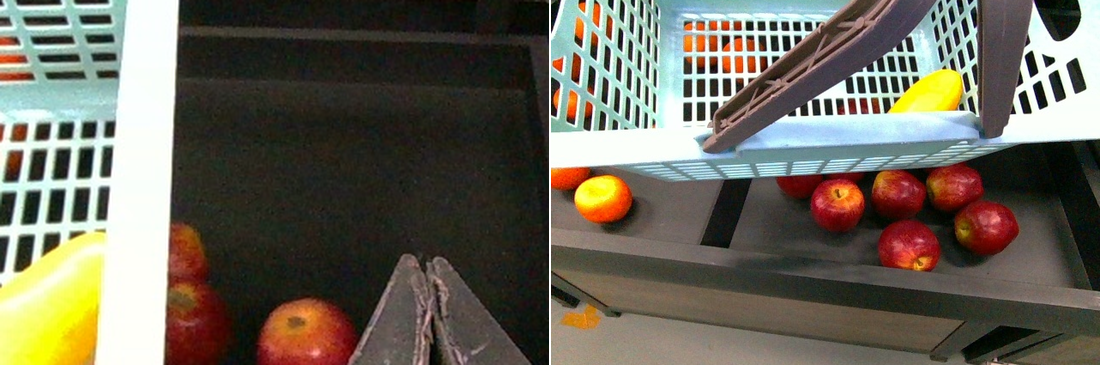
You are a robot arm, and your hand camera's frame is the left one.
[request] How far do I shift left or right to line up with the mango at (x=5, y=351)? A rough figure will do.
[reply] 164 mm left
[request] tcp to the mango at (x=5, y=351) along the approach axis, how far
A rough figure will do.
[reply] 124 mm
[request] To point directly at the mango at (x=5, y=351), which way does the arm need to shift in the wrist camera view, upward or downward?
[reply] Down
